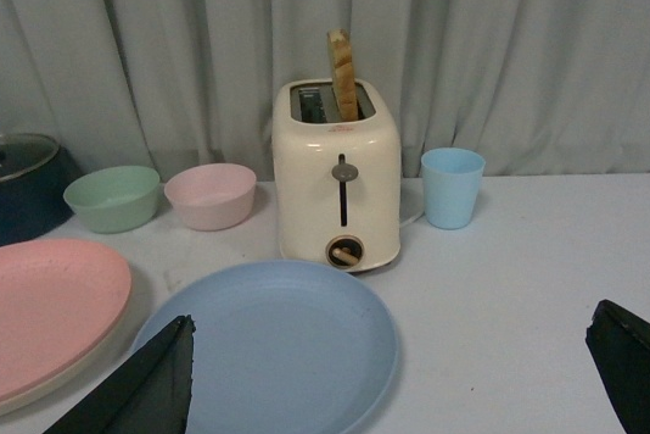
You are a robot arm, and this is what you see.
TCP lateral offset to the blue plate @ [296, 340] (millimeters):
42 to the left
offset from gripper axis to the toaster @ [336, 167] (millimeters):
6 to the left, then 121 down
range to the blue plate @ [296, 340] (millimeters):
444
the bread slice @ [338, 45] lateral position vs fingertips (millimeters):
3 to the left
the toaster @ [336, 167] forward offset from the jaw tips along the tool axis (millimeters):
331
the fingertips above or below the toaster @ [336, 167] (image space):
below
